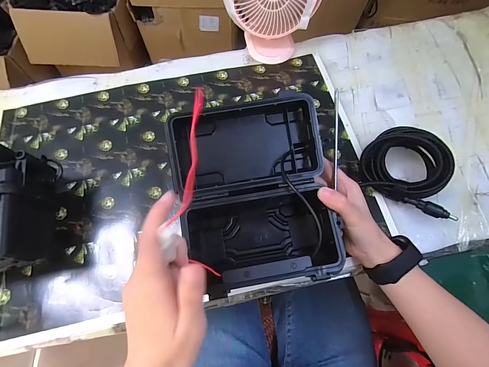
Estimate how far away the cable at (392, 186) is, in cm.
39.1
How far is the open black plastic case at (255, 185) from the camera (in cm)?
33.7
